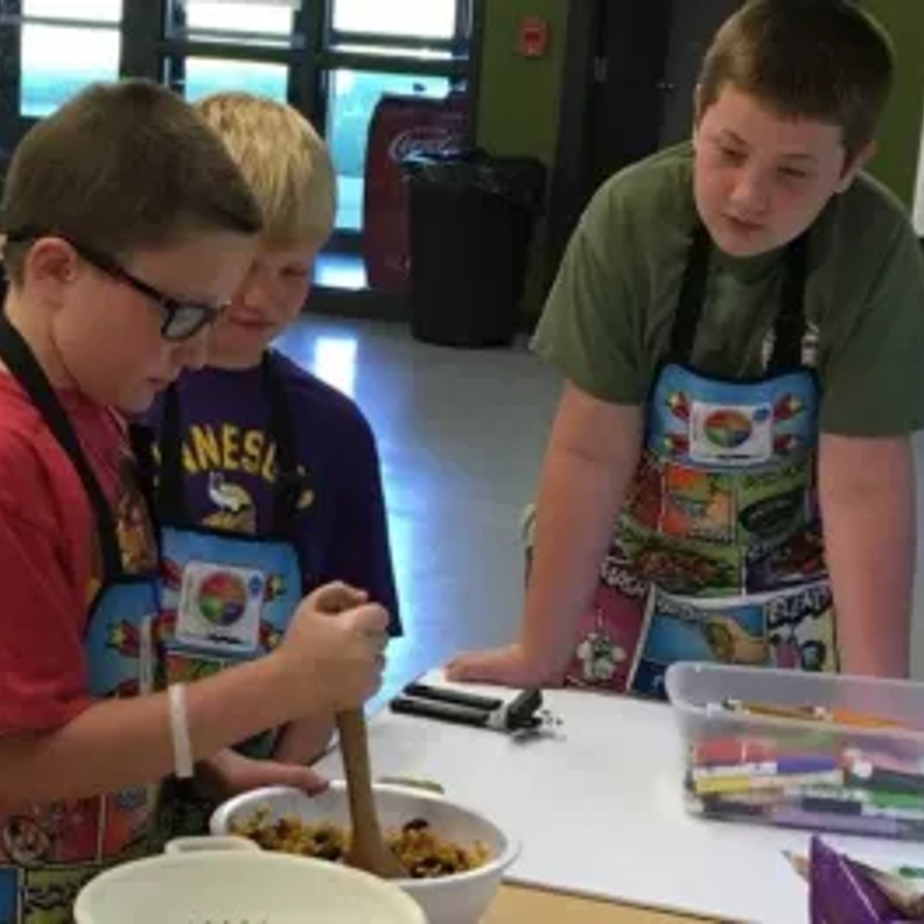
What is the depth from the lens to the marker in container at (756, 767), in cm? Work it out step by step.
Edges: (691, 770), (837, 763)
True size parallel to the image plane ≈ 12.2 cm
Size in pixels = √((837 − 691)² + (770 − 763)²) = 146 px
Focal length ≈ 1990 px
Depth = focal length × true size ÷ size in pixels = 1990 × 12.2 ÷ 146 = 166.3 cm
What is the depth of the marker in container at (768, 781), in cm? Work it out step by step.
Edges: (692, 786), (843, 779)
True size parallel to the image plane ≈ 12.7 cm
Size in pixels = √((843 − 692)² + (786 − 779)²) = 151 px
Depth = focal length × true size ÷ size in pixels = 1990 × 12.7 ÷ 151 = 167.4 cm
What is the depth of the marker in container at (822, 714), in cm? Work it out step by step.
Edges: (723, 703), (900, 724)
True size parallel to the image plane ≈ 15.4 cm
Size in pixels = √((900 − 723)² + (724 − 703)²) = 178 px
Depth = focal length × true size ÷ size in pixels = 1990 × 15.4 ÷ 178 = 172.2 cm
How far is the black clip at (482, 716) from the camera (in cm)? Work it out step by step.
Edges: (390, 708), (557, 717)
True size parallel to the image plane ≈ 15.9 cm
Size in pixels = √((557 − 390)² + (717 − 708)²) = 167 px
Depth = focal length × true size ÷ size in pixels = 1990 × 15.9 ÷ 167 = 189.5 cm
